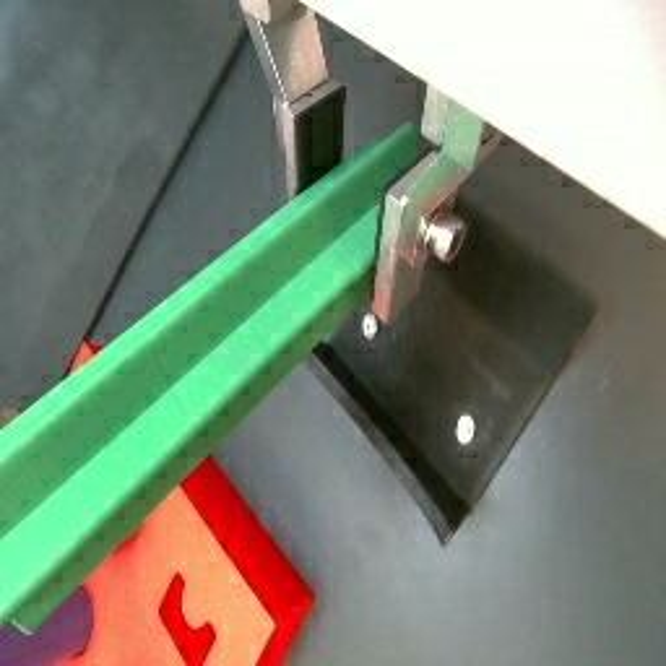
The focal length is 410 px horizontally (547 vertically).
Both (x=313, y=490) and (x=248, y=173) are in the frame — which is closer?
(x=313, y=490)

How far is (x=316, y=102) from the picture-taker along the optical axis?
13.8cm

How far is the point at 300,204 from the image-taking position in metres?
0.131

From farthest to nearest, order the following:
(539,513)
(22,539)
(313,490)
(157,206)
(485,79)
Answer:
(157,206), (313,490), (539,513), (22,539), (485,79)

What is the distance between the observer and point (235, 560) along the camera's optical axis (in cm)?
24.3

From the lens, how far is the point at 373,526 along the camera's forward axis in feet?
0.839

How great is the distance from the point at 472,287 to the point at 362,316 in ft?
0.229

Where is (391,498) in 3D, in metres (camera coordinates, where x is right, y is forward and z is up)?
(0.041, 0.253, -0.076)

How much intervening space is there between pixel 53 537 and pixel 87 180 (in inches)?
13.13

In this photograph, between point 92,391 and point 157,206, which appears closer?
point 92,391

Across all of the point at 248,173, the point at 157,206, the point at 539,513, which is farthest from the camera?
the point at 157,206

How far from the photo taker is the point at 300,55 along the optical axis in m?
0.133

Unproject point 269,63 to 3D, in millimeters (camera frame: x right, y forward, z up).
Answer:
(-18, 129, 65)

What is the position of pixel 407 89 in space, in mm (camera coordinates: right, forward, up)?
(58, 288, 131)

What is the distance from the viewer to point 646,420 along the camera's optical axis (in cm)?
20.4

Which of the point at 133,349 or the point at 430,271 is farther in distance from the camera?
the point at 430,271

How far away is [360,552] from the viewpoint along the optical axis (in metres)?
0.257

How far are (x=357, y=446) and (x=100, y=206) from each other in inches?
11.18

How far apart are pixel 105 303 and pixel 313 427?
0.246 m

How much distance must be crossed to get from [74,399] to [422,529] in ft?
0.665

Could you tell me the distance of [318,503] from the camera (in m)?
0.274

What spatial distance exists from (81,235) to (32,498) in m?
0.327

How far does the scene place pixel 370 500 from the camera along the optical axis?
0.849 ft
